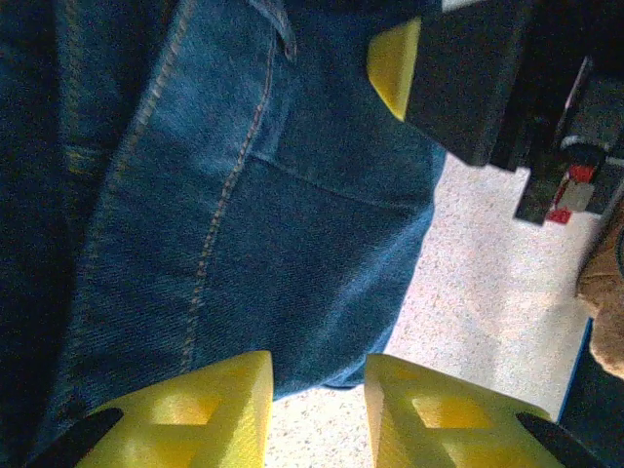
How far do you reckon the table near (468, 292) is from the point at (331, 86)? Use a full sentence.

The actual distance between the table near (468, 292) and the point at (331, 86) is close to 10.1 in.

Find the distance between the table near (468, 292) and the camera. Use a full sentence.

The range from the camera to the table near (468, 292) is 13.7 in.

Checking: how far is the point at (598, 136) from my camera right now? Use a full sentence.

The z-distance from the camera to the point at (598, 136) is 3.8 in.

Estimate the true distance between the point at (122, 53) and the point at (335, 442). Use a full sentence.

The distance of the point at (122, 53) from the point at (335, 442) is about 10.9 in.

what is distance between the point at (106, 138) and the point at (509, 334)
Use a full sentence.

The 3D distance between the point at (106, 138) and the point at (509, 334) comes to 17.4 in.

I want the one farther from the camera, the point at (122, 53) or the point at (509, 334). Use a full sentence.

Of the point at (122, 53) and the point at (509, 334), the one sitting further away is the point at (509, 334).

